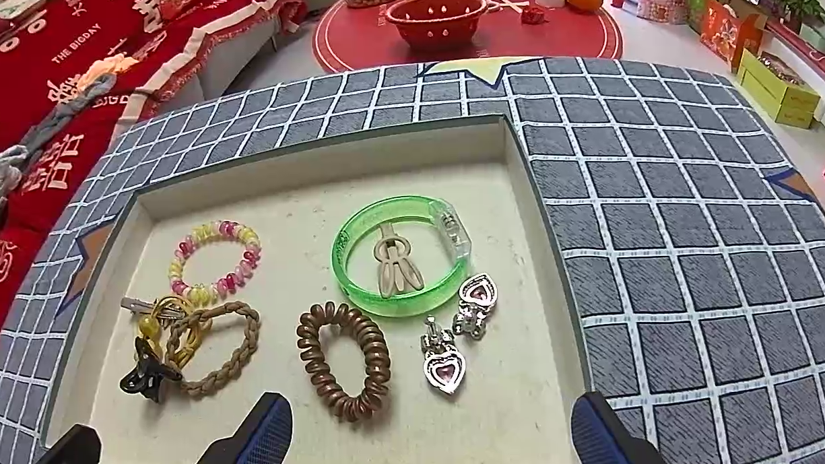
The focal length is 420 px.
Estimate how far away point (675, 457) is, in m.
0.150
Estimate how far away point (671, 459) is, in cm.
15.0
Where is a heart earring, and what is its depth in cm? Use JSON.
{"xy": [442, 366], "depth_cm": 18.6}
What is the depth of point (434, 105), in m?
0.322
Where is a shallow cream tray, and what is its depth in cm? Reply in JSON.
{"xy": [502, 429], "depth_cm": 17.0}
